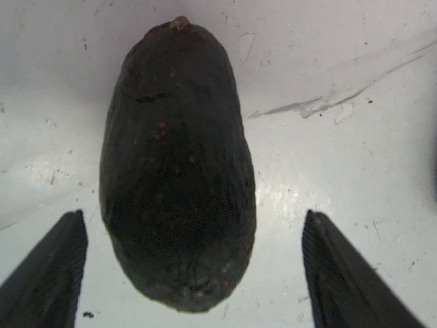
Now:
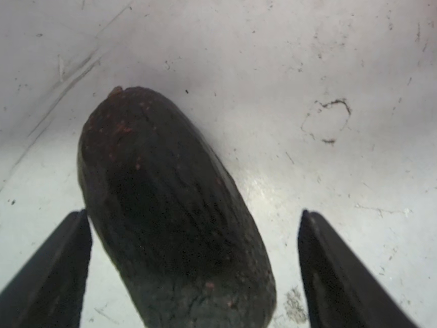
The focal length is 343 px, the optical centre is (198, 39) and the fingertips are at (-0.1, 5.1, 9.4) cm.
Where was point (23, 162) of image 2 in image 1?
[393, 74]
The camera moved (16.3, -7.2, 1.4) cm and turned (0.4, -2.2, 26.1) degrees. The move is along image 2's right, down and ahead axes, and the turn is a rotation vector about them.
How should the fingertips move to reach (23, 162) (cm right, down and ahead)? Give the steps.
Same point in image 1: (393, 74)
Lens distortion: small
With the camera's turn undone = (393, 74) rotated by (-0.4, 2.2, -26.1) degrees = (406, -17)
Parallax in x = 406 - 23 = 383 px
Pixels from centre = 406 - 198 = 208 px
Depth = (focal length * move right - pixels from centre * move ahead) / parallax = (343 * 16.3 - 208 * 1.4) / 383 = (5590.9 - 291.2) / 383 = 5299.7 / 383 = 13.8 cm
Right of the camera ~ -7.0 cm
Down from the camera ~ 4.6 cm
From the fingertips = (right, down, depth) - fingertips = (-7.0, 4.6, 13.8) - (-0.1, 5.1, 9.4) = (-6.9, -0.5, 4.4) cm
Between the fingers? no
